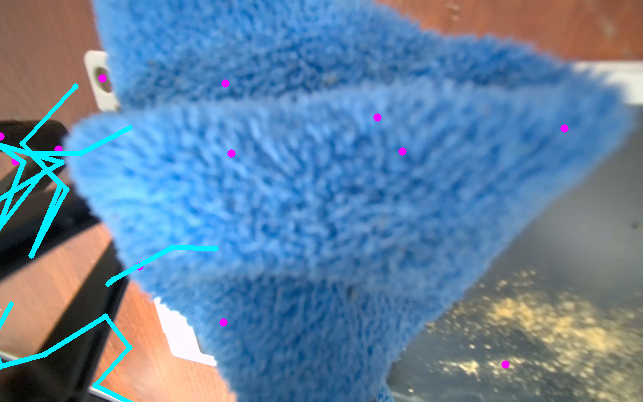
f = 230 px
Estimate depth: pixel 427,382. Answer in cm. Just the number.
10.6
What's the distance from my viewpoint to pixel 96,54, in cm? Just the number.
8.6
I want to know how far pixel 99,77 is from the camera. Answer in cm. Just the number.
9.1
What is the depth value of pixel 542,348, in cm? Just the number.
8.8
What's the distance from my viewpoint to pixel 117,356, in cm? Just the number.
17.1
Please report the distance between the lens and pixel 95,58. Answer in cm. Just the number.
8.6
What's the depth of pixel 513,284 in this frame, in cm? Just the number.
8.1
